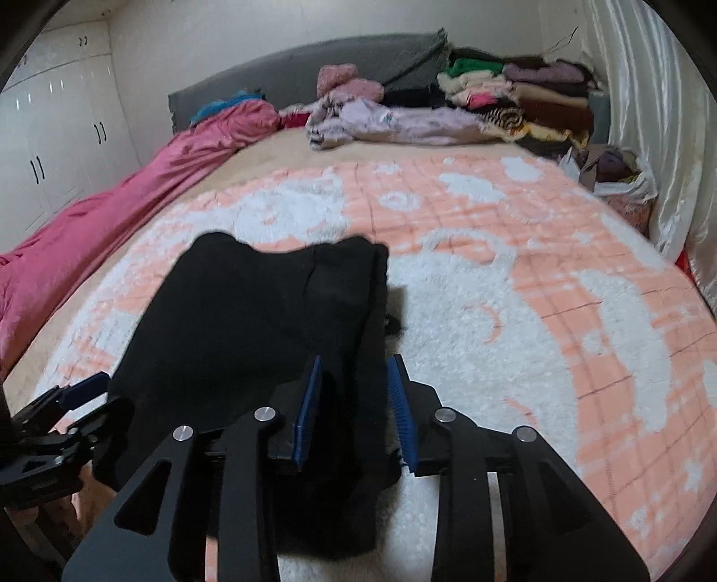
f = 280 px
Of the spot at <247, 118> and the spot at <166, 118>, the shallower in depth is the spot at <247, 118>.
As the crow flies, the spot at <366, 327> to the spot at <441, 231> is 18.5 cm.
Out of the spot at <413, 519> and the spot at <441, 231>, the one further from the camera is the spot at <441, 231>.
Between the spot at <366, 327> and the spot at <562, 147>, the greater distance from the camera belongs to the spot at <562, 147>.
The depth of the spot at <232, 363> is 14.1 cm.
